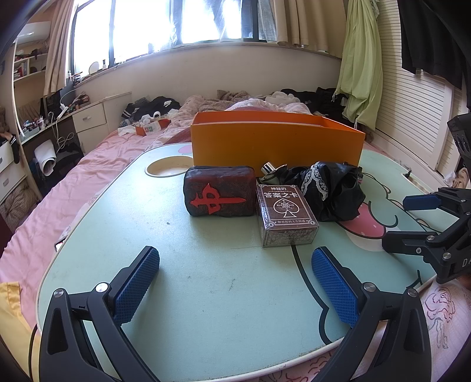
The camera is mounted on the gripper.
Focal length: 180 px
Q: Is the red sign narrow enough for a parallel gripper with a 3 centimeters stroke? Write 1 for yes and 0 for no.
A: 0
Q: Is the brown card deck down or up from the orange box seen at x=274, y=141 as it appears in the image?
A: down
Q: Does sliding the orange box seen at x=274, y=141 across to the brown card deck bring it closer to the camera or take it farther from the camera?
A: closer
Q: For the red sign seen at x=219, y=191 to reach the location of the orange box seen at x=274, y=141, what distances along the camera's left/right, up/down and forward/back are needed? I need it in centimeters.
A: right by 5.6 / up by 5.7 / forward by 4.5
